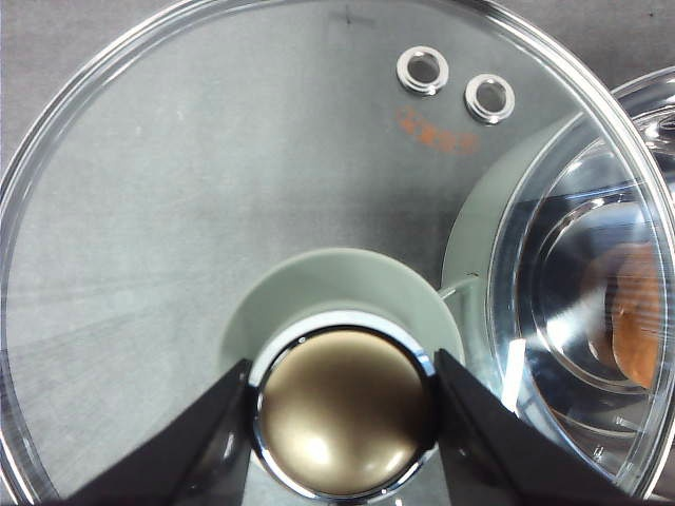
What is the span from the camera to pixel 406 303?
0.125 m

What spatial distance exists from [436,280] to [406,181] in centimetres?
8.3

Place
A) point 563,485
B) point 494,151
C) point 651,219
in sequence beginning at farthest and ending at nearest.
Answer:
point 494,151 → point 651,219 → point 563,485

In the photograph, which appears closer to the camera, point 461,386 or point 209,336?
point 461,386

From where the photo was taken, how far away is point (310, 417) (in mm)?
104

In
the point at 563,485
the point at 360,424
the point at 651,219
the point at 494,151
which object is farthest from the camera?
the point at 494,151

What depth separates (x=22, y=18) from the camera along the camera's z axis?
0.407 m

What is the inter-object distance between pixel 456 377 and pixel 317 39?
1.152 feet

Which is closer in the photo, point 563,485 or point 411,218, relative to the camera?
point 563,485

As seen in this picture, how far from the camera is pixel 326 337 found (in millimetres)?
105

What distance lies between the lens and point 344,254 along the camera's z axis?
130mm

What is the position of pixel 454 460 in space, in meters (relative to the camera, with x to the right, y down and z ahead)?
(0.022, 0.045, 0.105)

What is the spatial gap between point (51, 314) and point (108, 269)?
0.059 meters

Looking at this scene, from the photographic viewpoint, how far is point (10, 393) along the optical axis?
16.5 cm

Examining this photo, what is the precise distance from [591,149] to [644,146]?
0.310 ft

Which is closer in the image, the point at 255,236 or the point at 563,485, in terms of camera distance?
the point at 563,485

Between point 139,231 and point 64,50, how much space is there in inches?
6.58

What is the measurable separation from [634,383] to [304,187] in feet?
0.906

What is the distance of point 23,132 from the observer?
402 mm

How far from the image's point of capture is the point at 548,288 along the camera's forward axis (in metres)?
0.341

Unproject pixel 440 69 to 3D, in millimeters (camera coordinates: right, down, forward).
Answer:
(71, -147, 385)

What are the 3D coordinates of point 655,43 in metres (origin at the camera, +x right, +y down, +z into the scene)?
(0.239, -0.164, 0.376)

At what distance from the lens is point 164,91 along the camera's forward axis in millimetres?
398
